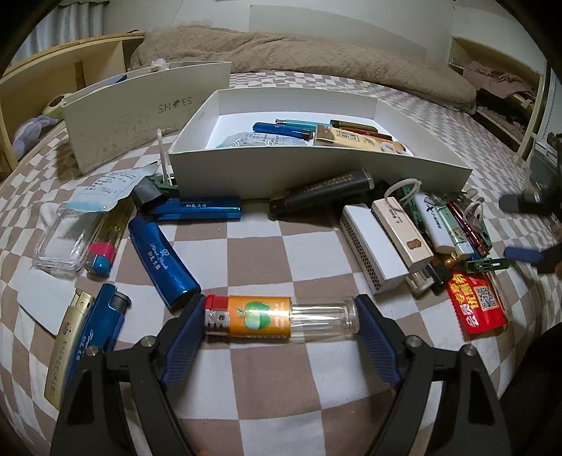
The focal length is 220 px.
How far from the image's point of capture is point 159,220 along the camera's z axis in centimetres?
15.5

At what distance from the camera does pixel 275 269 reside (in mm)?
132

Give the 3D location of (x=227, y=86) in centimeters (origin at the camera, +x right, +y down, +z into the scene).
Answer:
(-9.8, -29.4, 32.7)

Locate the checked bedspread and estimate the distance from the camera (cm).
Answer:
[267,382], 8.5 cm

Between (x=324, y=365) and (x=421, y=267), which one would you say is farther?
(x=421, y=267)

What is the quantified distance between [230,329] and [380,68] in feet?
3.707

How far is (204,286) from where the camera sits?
121 millimetres

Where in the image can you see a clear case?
(61,238)

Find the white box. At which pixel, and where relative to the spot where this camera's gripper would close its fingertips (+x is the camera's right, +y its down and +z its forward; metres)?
(316, 172), offset (0.029, -0.087, 0.028)

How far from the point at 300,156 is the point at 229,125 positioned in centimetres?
21.0

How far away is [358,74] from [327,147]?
0.952 metres

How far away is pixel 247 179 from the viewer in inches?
6.27

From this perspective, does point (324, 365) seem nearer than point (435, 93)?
Yes

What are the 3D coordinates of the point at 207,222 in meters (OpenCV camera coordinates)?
(-0.054, -0.013, 0.157)

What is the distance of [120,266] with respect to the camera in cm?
11.9

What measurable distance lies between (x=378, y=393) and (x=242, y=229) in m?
0.136

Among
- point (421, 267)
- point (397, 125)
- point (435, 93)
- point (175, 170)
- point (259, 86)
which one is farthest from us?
point (435, 93)

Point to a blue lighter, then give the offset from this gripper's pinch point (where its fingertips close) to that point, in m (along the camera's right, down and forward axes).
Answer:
(163,261), offset (-0.070, -0.022, -0.013)

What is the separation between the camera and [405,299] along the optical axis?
0.387 ft

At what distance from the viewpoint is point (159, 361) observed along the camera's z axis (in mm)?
59

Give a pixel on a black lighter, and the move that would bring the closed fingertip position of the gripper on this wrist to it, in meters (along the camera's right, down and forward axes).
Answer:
(323, 191), offset (0.032, -0.070, 0.022)

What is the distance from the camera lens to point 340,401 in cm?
7.9
